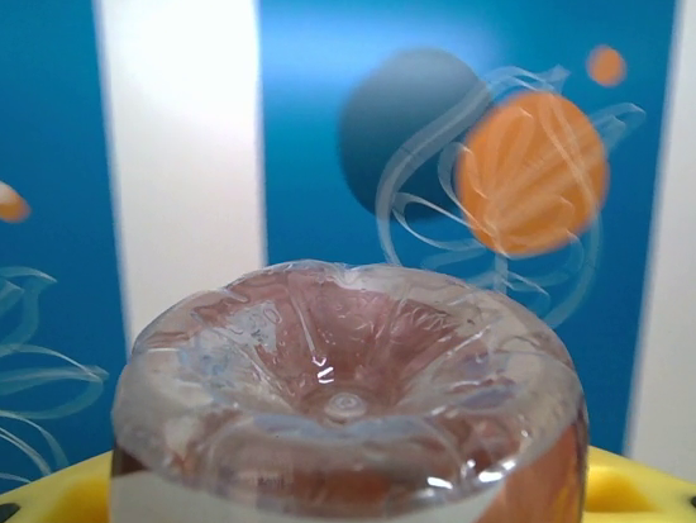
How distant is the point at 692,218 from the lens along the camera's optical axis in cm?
54.1

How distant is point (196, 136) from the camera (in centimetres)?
42.5

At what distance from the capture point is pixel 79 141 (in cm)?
40.8

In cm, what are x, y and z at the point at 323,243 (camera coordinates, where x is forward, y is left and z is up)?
(46.5, 2.3, 1.7)

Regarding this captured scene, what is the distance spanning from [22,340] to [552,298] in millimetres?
511

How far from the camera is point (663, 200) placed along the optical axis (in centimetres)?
52.9

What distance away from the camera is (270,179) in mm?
444

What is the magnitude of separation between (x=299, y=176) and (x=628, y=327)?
399mm

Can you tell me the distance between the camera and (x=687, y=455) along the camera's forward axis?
605 millimetres

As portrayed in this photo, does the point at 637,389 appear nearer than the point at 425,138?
No

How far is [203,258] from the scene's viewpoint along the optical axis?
0.446 m

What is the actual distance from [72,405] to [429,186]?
15.24 inches

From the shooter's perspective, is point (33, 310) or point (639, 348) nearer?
point (33, 310)

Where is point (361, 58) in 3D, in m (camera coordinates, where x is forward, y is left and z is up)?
(0.439, -0.012, 0.179)

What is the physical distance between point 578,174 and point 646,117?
0.302ft

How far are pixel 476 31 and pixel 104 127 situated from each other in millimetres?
338

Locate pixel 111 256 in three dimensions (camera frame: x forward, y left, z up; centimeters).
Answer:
(43.0, 20.6, 0.4)

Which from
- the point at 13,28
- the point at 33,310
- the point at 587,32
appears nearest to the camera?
the point at 13,28

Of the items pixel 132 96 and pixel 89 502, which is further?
pixel 132 96

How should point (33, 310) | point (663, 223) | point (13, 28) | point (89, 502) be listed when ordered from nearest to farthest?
point (89, 502) < point (13, 28) < point (33, 310) < point (663, 223)

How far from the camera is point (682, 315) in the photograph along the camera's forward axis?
0.563 metres

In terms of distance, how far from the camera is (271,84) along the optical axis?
428 millimetres

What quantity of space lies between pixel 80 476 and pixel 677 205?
615mm
